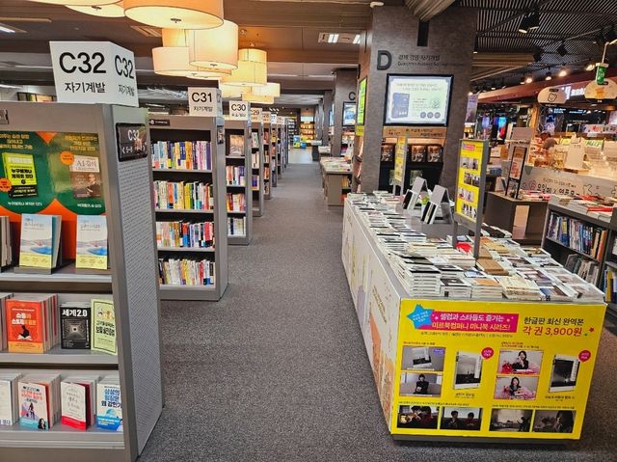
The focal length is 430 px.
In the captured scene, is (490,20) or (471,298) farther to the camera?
(490,20)

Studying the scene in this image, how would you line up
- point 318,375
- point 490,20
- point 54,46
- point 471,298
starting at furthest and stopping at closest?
point 490,20 → point 318,375 → point 471,298 → point 54,46

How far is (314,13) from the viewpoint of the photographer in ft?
21.7

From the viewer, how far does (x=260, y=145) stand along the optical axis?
27.6 ft

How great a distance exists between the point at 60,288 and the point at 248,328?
6.56 ft

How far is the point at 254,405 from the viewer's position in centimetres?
294

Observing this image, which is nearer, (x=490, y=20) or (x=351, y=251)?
(x=351, y=251)

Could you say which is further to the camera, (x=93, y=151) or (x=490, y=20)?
(x=490, y=20)

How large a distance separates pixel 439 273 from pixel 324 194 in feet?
32.0

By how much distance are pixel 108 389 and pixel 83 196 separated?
3.35ft

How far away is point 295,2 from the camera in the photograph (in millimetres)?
6164

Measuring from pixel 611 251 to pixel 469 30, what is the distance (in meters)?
3.30

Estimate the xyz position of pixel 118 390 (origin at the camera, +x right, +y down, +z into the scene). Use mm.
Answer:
(-1002, 837, 2277)

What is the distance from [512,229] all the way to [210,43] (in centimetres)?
544

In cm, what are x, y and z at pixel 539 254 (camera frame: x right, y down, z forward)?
(179, 18, 336)

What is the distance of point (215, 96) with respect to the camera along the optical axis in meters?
4.93

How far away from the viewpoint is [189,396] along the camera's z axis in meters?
3.02

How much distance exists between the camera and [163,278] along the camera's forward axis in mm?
4770

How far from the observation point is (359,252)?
13.9 ft

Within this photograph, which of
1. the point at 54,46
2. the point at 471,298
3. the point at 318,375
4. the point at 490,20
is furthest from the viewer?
the point at 490,20

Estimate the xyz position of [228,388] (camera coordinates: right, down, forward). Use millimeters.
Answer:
(-576, 1138, 3133)

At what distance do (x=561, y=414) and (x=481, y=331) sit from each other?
733 mm

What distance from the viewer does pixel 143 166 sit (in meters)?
2.41
